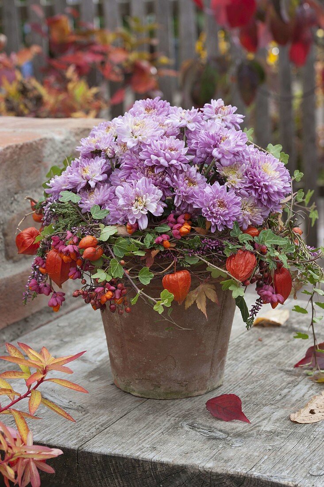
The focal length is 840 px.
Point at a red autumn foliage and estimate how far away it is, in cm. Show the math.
Location: (226, 408)
Endpoints: (207, 401), (250, 422)
Size in the image = √((250 − 207)² + (422 − 401)²) = 48 px
Physical size ≈ 6.8 cm
Depth = focal length × physical size / size in the image = 840 × 6.8 / 48 = 119.0 cm
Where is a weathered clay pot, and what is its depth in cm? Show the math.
Location: (169, 348)
Endpoints: (110, 360), (229, 334)
Size in the image = √((229 − 110)² + (360 − 334)²) = 122 px
Physical size ≈ 17.8 cm
Depth = focal length × physical size / size in the image = 840 × 17.8 / 122 = 122.6 cm
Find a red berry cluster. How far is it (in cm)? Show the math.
Location: (105, 296)
Endpoints: (75, 290), (127, 301)
Size in the image = √((127 − 75)² + (301 − 290)²) = 53 px
Physical size ≈ 7.1 cm
Depth = focal length × physical size / size in the image = 840 × 7.1 / 53 = 112.5 cm
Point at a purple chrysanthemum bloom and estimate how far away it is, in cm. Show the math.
Location: (267, 180)
Endpoints: (256, 150), (278, 210)
Size in the image = √((278 − 256)² + (210 − 150)²) = 64 px
Physical size ≈ 8.7 cm
Depth = focal length × physical size / size in the image = 840 × 8.7 / 64 = 114.2 cm
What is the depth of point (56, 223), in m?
1.205
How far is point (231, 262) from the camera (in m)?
1.115
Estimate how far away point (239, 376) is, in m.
1.332
